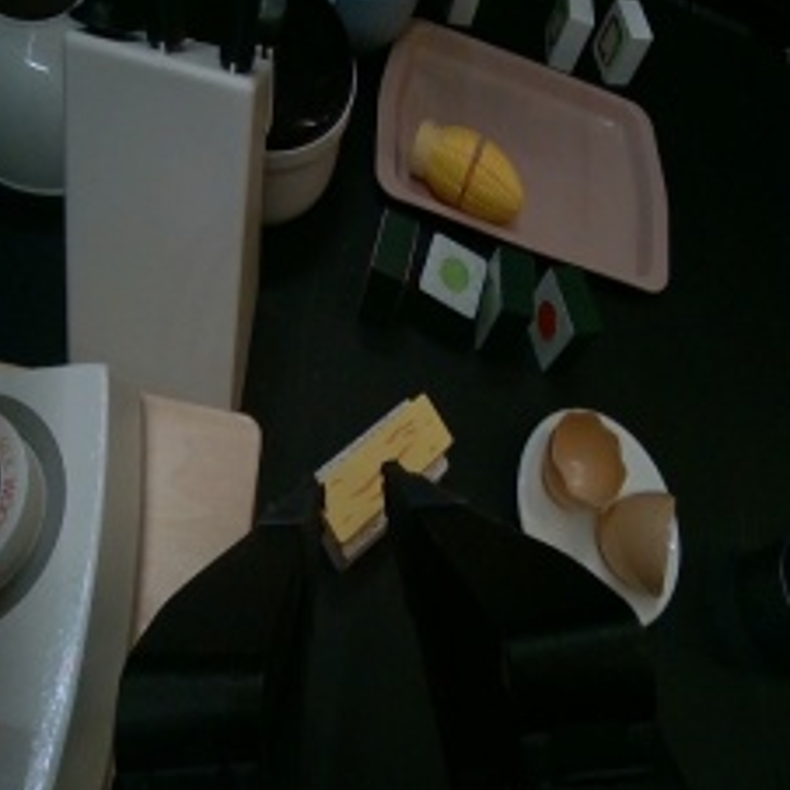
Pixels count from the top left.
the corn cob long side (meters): 0.08
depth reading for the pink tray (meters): 0.41
